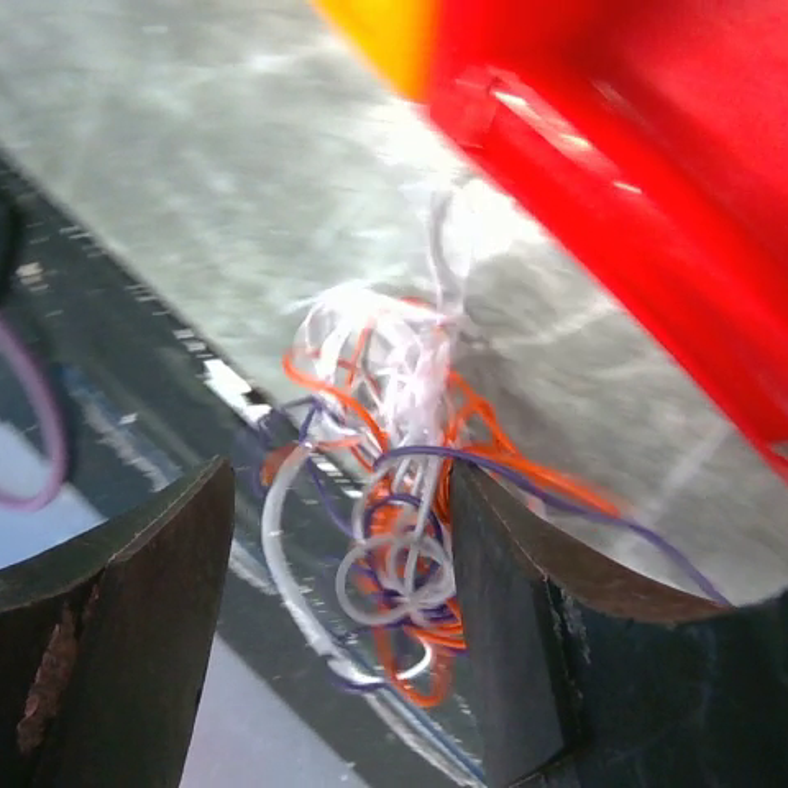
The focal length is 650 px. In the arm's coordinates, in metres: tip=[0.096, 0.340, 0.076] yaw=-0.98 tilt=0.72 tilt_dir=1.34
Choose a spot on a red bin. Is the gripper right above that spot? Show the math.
Red bin: pixel (647, 214)
Spot straight below the gripper: (434, 401)
Gap right in the picture ≈ 0.056 m
Gap up in the picture ≈ 0.059 m
Picture right, in the arm's axes = (cos(yaw), sin(yaw)) = (cos(-0.98), sin(-0.98)) = (0.557, -0.830)
Picture up, in the arm's axes = (-sin(yaw), cos(yaw)) = (0.830, 0.557)
Move = gap right × picture right + gap up × picture up = 0.056 × (0.557, -0.830) + 0.059 × (0.830, 0.557) = (0.080, -0.014) m
Target = tip + move = (0.096, 0.340) + (0.080, -0.014) = (0.176, 0.326) m
Distance to move = √(0.080² + (-0.014)²) = 0.081 m
Lined up (within 0.02 m)? 0.081 ≥ 0.02, so no
